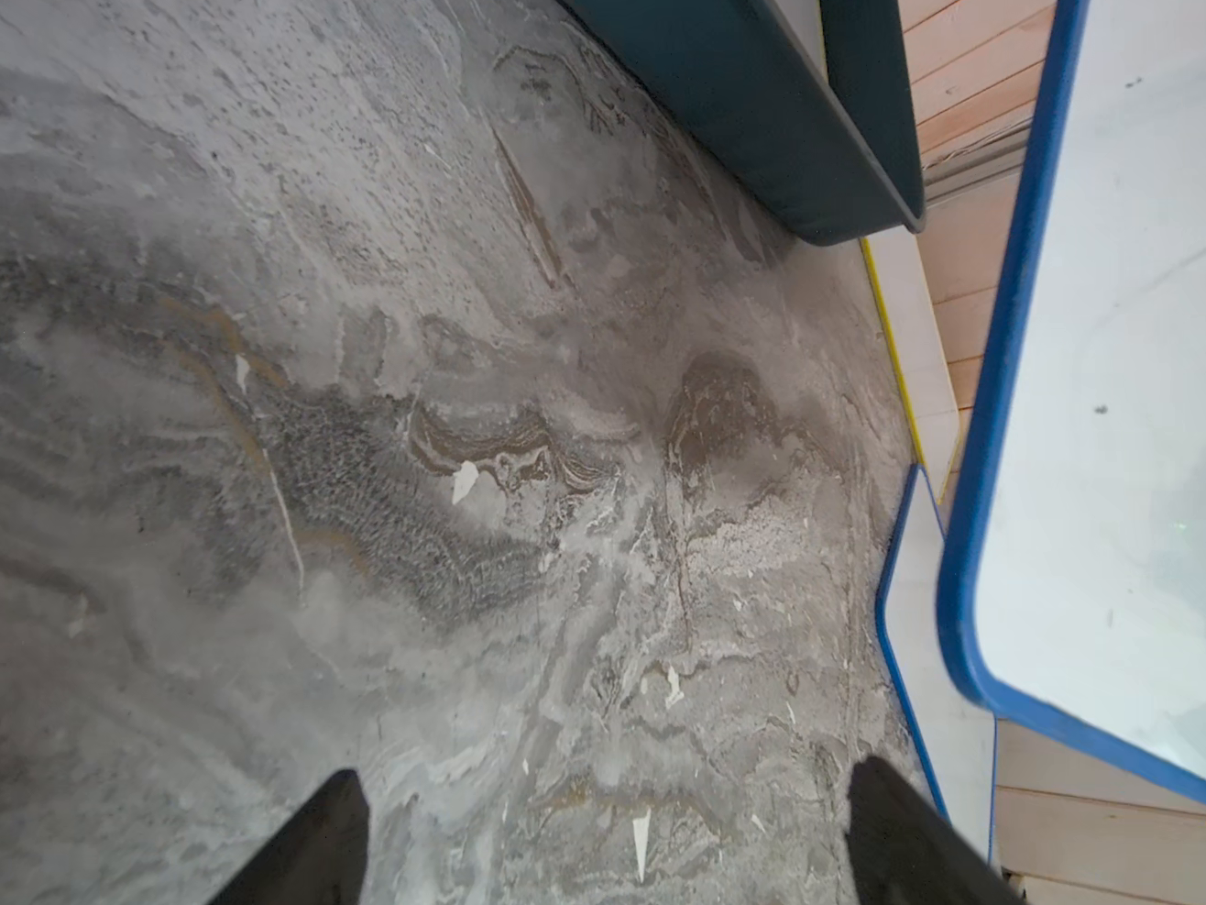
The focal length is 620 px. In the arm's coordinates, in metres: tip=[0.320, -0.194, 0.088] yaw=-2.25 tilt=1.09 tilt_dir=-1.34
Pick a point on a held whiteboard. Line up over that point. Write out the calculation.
Held whiteboard: at (1156, 350)
Spot straight below the gripper: (362, 741)
Gap right in the picture ≈ 0.122 m
Gap up in the picture ≈ 0.087 m
Picture right, in the arm's axes = (cos(yaw), sin(yaw)) = (cos(-2.25), sin(-2.25)) = (-0.628, -0.778)
Picture up, in the arm's axes = (-sin(yaw), cos(yaw)) = (0.778, -0.628)
Move = gap right × picture right + gap up × picture up = 0.122 × (-0.628, -0.778) + 0.087 × (0.778, -0.628) = (-0.009, -0.150) m
Target = tip + move = (0.320, -0.194) + (-0.009, -0.150) = (0.311, -0.344) m
Distance to move = √((-0.009)² + (-0.150)²) = 0.150 m
Lined up already (within 0.02 m)? 0.150 ≥ 0.02, so no
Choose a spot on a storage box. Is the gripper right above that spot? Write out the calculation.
Storage box: at (699, 36)
Spot straight below the gripper: (362, 741)
Gap right in the picture ≈ 0.085 m
Gap up in the picture ≈ 0.233 m
Picture right, in the arm's axes = (cos(yaw), sin(yaw)) = (cos(-2.25), sin(-2.25)) = (-0.628, -0.778)
Picture up, in the arm's axes = (-sin(yaw), cos(yaw)) = (0.778, -0.628)
Move = gap right × picture right + gap up × picture up = 0.085 × (-0.628, -0.778) + 0.233 × (0.778, -0.628) = (0.128, -0.212) m
Target = tip + move = (0.320, -0.194) + (0.128, -0.212) = (0.448, -0.406) m
Distance to move = √(0.128² + (-0.212)²) = 0.248 m
Lined up (within 0.02 m)? 0.248 ≥ 0.02, so no
